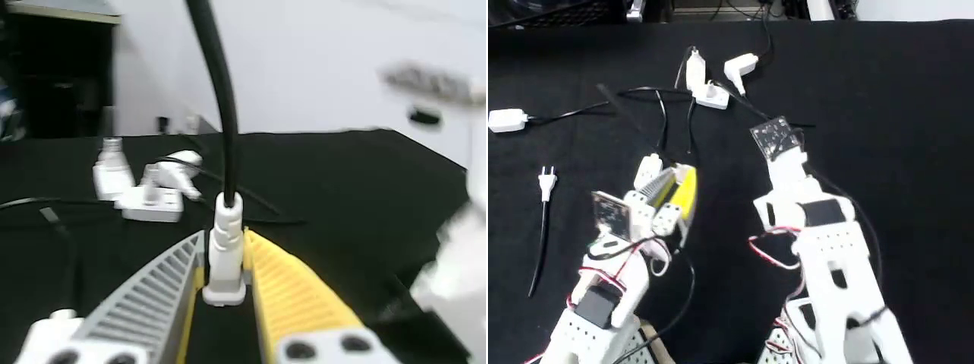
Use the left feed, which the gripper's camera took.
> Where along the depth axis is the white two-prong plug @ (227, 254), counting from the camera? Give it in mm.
115mm
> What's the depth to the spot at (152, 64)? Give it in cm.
135.1cm
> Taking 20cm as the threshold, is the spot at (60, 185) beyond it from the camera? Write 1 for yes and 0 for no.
1
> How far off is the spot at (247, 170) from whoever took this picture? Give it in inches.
17.9in
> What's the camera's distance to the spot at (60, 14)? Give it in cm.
111.7cm
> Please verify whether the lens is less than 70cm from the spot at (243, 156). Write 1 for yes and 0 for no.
1
